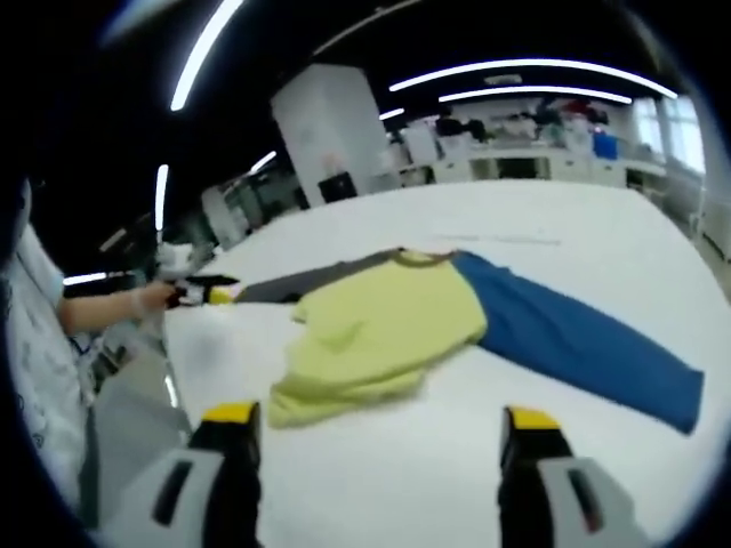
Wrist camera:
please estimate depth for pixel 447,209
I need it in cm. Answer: 67 centimeters
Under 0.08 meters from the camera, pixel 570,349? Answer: no
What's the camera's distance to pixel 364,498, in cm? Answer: 14 centimeters
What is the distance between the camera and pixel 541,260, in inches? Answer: 13 inches
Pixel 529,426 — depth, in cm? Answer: 7 centimeters
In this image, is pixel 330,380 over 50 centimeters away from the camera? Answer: no
